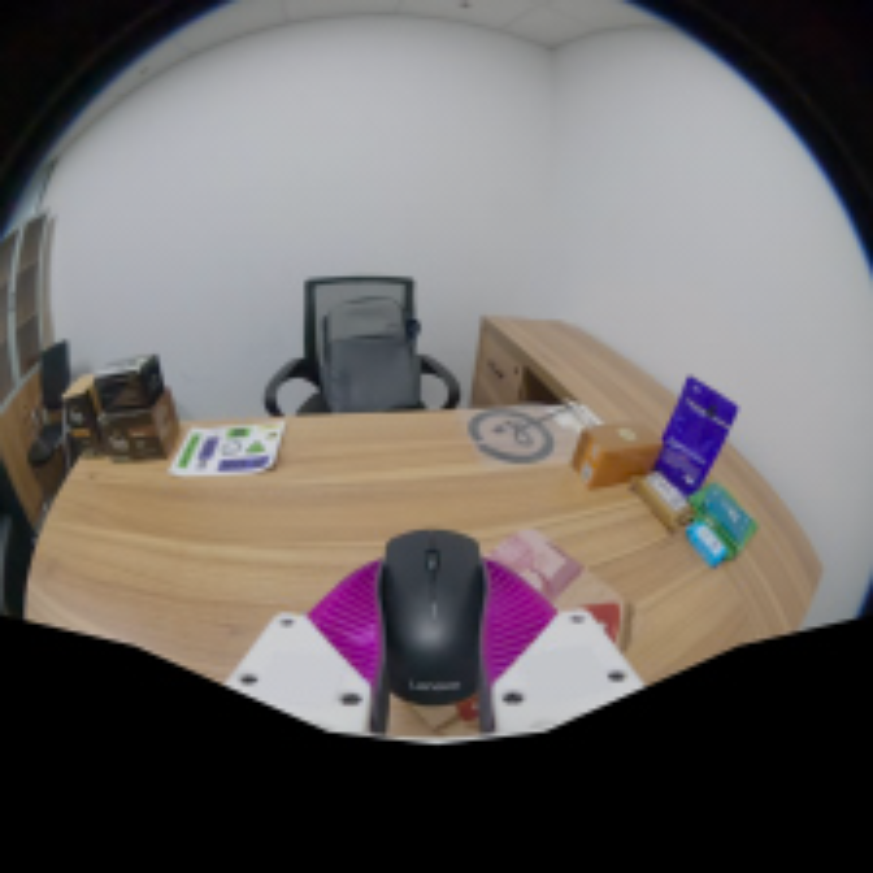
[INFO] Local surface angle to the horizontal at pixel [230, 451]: 1°
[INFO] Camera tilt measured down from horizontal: 34°
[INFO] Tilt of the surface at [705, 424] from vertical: 8°
